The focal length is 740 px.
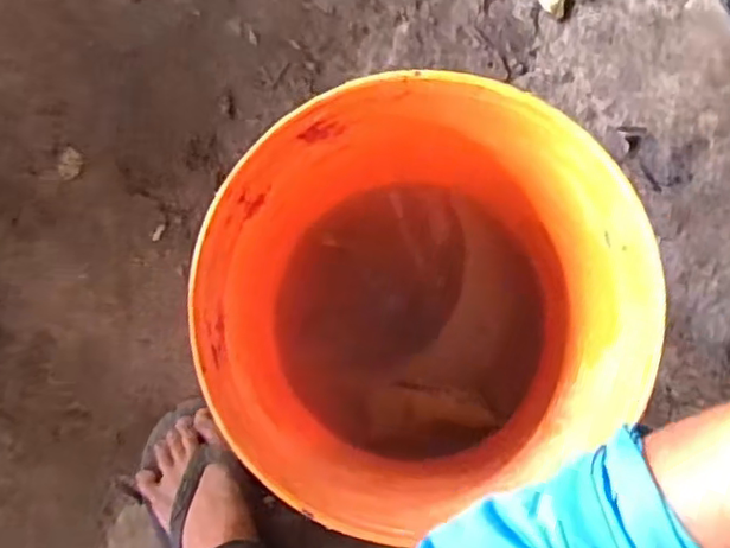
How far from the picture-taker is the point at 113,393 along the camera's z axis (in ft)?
2.64

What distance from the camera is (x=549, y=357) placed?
0.69m

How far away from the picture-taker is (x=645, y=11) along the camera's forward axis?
0.82 m

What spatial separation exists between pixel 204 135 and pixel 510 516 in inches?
22.59

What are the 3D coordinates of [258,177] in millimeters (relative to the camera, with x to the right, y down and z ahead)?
(-71, -65, 516)

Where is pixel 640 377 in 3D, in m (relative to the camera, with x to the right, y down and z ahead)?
(0.182, 0.068, 0.475)

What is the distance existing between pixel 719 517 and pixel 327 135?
0.35m

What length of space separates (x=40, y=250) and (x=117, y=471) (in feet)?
0.80

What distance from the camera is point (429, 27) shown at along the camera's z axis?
0.81 metres

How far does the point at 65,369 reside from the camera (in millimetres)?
795

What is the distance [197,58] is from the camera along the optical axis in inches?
31.69

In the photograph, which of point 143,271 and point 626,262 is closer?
point 626,262

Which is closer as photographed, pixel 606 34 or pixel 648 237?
pixel 648 237

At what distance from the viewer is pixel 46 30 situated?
813 mm

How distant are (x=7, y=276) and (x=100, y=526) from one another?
273 mm

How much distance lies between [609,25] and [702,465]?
24.93 inches

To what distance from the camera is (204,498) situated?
2.335ft

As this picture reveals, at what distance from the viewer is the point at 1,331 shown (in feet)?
2.58

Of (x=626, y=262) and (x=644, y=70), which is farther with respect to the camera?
(x=644, y=70)

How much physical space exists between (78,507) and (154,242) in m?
0.28

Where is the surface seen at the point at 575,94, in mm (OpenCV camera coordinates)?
(231, -196, 806)
